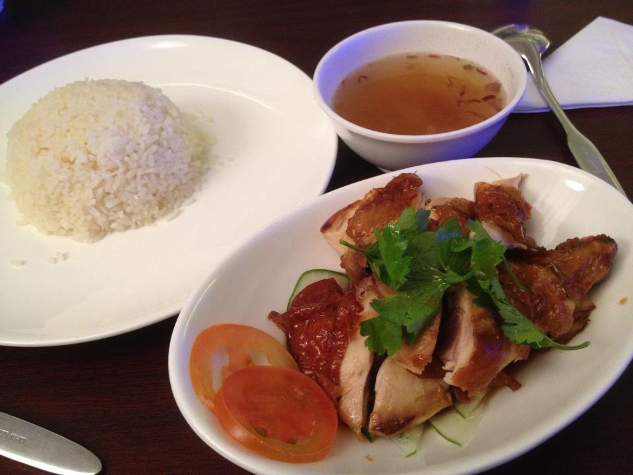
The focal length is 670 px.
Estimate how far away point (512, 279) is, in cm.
30.1
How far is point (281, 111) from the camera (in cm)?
52.0
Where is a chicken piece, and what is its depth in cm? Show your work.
Location: (359, 360)
Opposite edges: (350, 427), (371, 276)
Size in the image = √((371 - 350)² + (427 - 276)²) = 152 px
Real size ≈ 6.9 cm
Distance from the camera = focal length · real size / size in the image = 670 · 6.9 / 152 = 30.4 cm
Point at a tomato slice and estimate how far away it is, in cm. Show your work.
Location: (277, 413)
Opposite edges: (220, 390), (333, 437)
Size in the image = √((333 - 220)² + (437 - 390)²) = 122 px
Real size ≈ 5.2 cm
Distance from the camera = focal length · real size / size in the image = 670 · 5.2 / 122 = 28.6 cm
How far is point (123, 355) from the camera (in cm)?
36.7
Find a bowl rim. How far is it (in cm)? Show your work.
Location: (419, 136)
Opposite edges: (314, 91), (526, 83)
Size in the image = √((526 - 314)² + (91 - 83)²) = 212 px
Real size ≈ 12.2 cm
Distance from the camera = focal length · real size / size in the image = 670 · 12.2 / 212 = 38.6 cm
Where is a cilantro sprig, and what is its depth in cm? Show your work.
Location: (433, 277)
Opposite edges: (340, 241), (587, 342)
Size in the image = √((587 - 340)² + (342 - 241)²) = 267 px
Real size ≈ 11.6 cm
Distance from the camera = focal length · real size / size in the image = 670 · 11.6 / 267 = 29.1 cm
